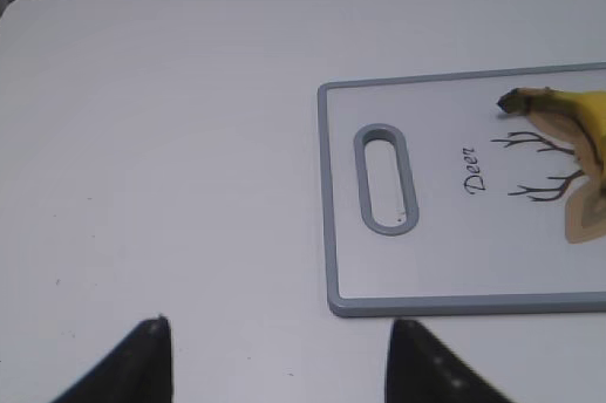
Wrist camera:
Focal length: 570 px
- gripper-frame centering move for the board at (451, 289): 0.114 meters right; 0.104 meters down.
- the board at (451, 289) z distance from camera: 0.366 meters.
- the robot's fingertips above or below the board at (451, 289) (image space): Below.
